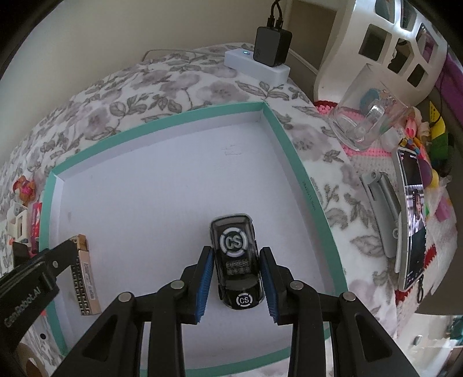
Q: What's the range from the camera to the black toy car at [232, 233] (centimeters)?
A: 11.1 cm.
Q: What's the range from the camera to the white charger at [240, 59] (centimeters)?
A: 22.9 cm.
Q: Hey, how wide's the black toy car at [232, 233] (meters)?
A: 0.028 m.
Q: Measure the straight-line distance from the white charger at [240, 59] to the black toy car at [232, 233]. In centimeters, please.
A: 28.9 cm.
